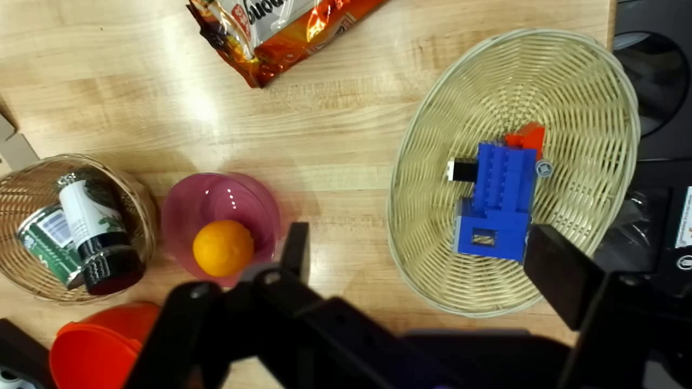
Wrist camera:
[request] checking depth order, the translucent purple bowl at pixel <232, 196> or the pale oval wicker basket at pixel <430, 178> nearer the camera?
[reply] pale oval wicker basket
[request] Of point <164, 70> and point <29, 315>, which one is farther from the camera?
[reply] point <29, 315>
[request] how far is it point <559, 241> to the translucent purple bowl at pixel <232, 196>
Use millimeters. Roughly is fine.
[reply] 336
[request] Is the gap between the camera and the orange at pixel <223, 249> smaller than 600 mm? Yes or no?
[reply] yes
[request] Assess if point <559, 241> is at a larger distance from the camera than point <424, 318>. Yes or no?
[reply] no
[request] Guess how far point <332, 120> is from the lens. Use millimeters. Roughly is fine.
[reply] 367
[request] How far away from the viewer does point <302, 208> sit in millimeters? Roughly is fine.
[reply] 404
